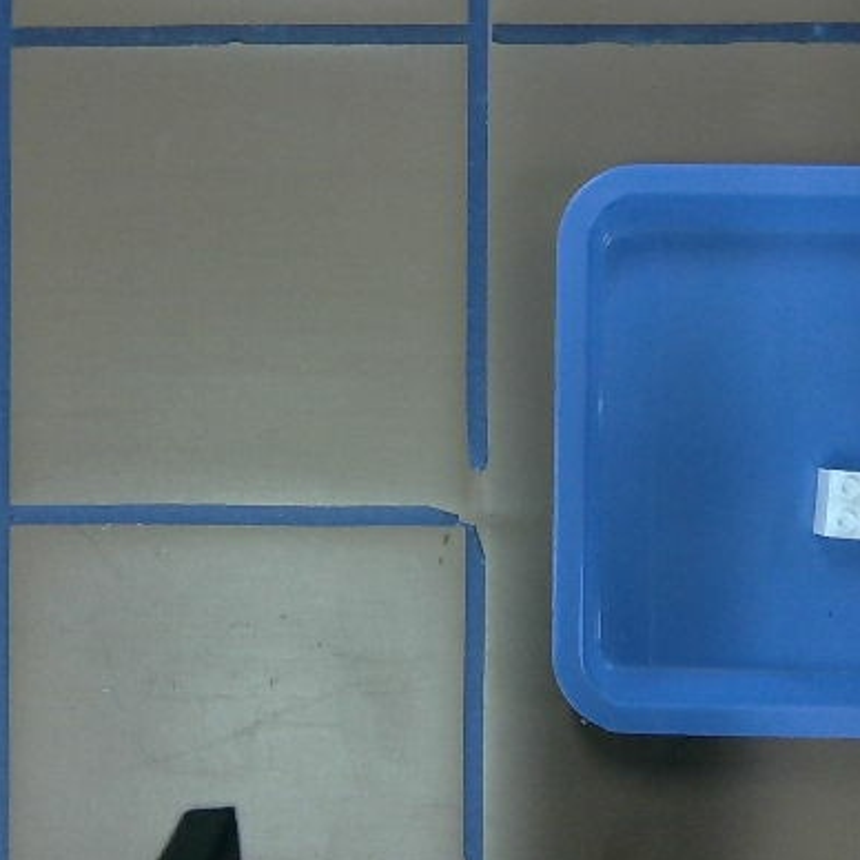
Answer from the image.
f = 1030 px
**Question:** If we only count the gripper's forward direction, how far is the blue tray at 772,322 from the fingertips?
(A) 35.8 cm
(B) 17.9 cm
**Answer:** A

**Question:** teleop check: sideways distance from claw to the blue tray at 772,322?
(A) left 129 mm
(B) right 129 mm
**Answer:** B

